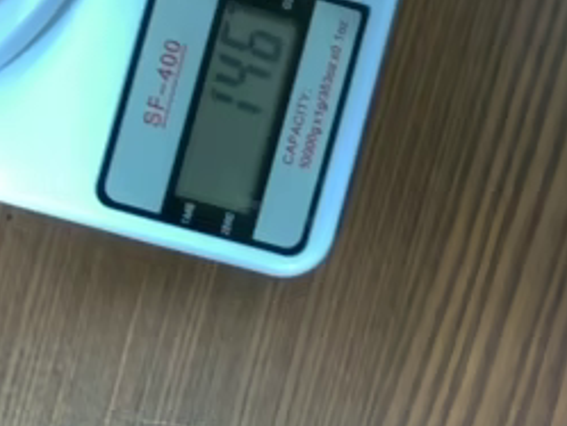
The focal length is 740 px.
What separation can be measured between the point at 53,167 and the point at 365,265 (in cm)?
8.8

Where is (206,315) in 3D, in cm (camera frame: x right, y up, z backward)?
(-2.2, -2.9, -20.4)

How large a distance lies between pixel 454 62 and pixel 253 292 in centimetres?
8.5

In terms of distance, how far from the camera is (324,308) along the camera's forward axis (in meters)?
0.21

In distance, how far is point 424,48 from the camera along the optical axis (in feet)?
0.69

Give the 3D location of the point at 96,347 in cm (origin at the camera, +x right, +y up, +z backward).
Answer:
(-5.2, -3.8, -20.2)

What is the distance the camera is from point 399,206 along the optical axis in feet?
0.69

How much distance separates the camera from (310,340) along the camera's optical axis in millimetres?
206

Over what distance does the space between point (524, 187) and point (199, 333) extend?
0.10m

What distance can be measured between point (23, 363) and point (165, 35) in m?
0.10

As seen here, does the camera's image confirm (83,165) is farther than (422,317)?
No

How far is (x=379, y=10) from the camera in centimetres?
19.5

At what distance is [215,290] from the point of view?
20.5 cm

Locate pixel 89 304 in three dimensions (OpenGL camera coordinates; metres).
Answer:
(-0.054, -0.026, -0.202)

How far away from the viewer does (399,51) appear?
0.21 m

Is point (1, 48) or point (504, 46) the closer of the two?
point (1, 48)

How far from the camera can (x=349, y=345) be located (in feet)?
0.68

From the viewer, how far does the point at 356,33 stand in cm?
19.3

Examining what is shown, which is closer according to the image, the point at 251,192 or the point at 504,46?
the point at 251,192

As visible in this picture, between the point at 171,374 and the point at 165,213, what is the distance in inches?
1.89

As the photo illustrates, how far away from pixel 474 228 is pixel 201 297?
0.256ft
